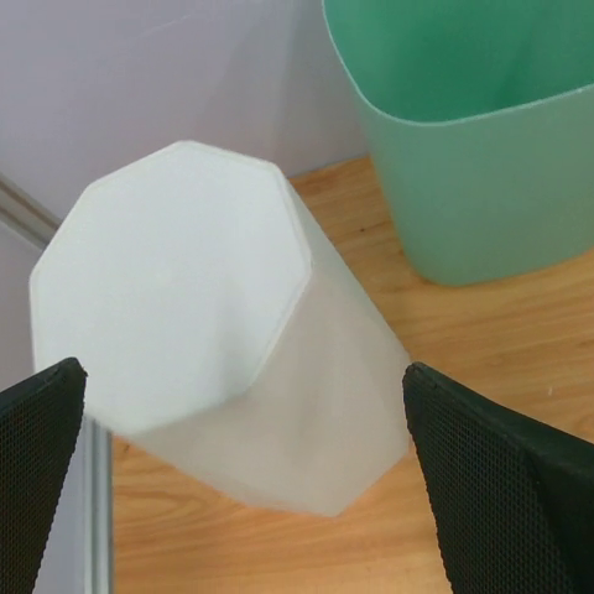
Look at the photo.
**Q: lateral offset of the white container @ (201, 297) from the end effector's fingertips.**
0.9 inches to the left.

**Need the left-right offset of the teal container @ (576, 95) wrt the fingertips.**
6.4 inches to the right.

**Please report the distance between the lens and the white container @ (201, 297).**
Roughly 10.2 inches.

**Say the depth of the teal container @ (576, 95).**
Roughly 10.4 inches.

